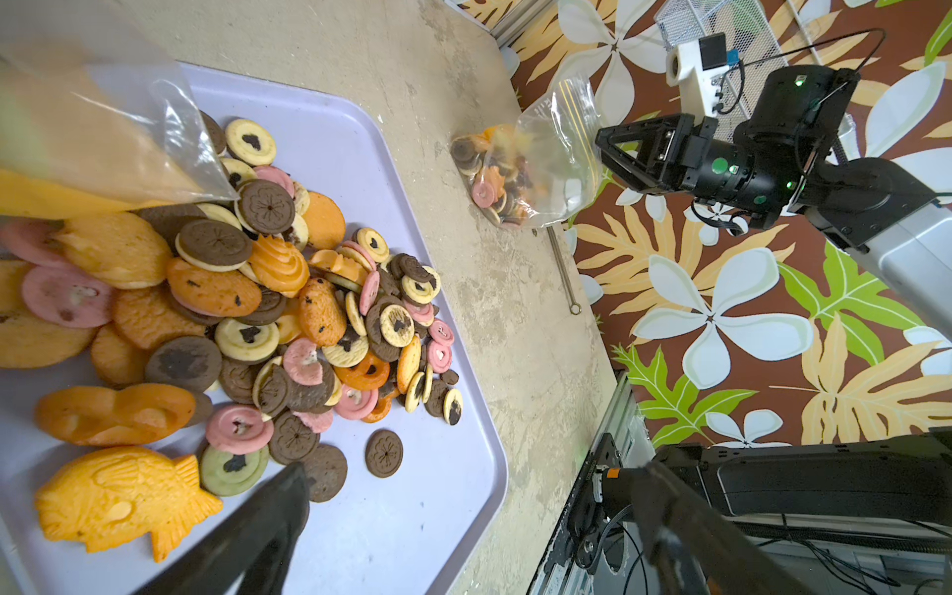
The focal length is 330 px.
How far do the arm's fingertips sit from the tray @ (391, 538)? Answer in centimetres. approx. 19.2 cm
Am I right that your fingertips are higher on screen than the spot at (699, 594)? yes
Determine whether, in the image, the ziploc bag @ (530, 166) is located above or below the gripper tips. above
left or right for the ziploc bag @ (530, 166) right
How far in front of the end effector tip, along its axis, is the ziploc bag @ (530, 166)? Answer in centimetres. approx. 38.7 cm
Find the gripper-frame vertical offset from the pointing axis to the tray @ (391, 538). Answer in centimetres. 16.6 cm down
